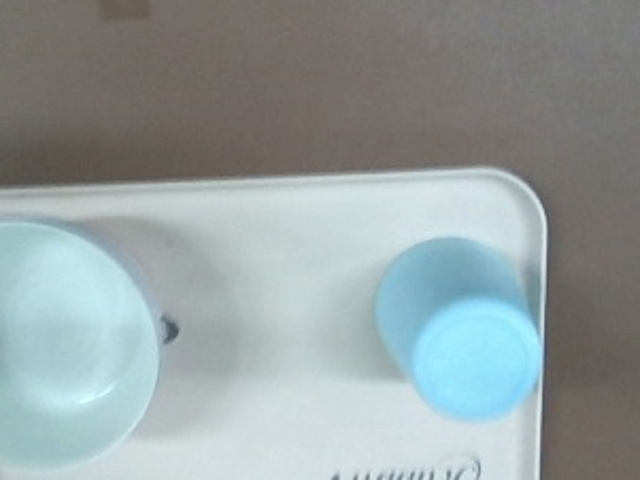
[request] Give an estimate of the distance between the surface at [413, 224] and the surface at [492, 56].
A: 2 inches B: 1 inch C: 4 inches D: 7 inches
[reply] C
[request] What depth does the camera see the surface at [426, 270] at?
A: 15 inches B: 8 inches C: 27 inches
[reply] A
[request] how far the surface at [426, 270] from the surface at [169, 224]
A: 13 inches B: 3 inches C: 5 inches D: 8 inches
[reply] C
[request] I'd like the distance from the camera to the surface at [413, 224].
A: 32 inches B: 17 inches C: 122 inches D: 63 inches
[reply] B
[request] How far is the surface at [271, 387] from where the picture was taken?
A: 17 inches B: 10 inches
[reply] A
